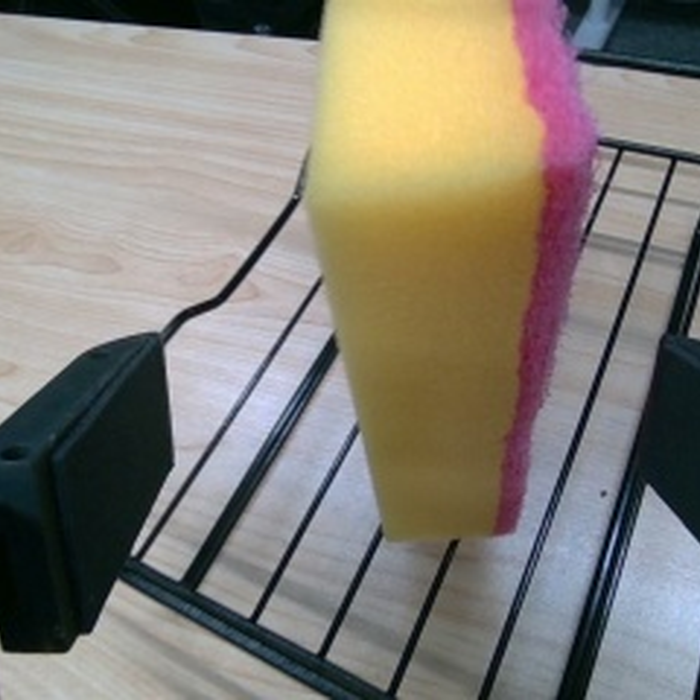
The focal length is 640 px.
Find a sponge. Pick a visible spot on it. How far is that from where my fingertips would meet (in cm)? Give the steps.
Where the fingertips would meet: pixel (404, 386), depth ~ 11.2 cm
Sponge: pixel (438, 263), depth ~ 7.2 cm
Forward = object depth - fingertip depth = 7.2 - 11.2 = -4.0 cm
Right of the fingertips ~ 0.1 cm
Down from the fingertips ~ -1.6 cm
Distance = sqrt(forward**2 + right**2 + down**2) = sqrt((-4.0)**2 + 0.1**2 + (-1.6)**2) = 4.3 cm
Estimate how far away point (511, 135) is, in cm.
6.5
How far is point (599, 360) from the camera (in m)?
0.211
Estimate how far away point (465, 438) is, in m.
0.106
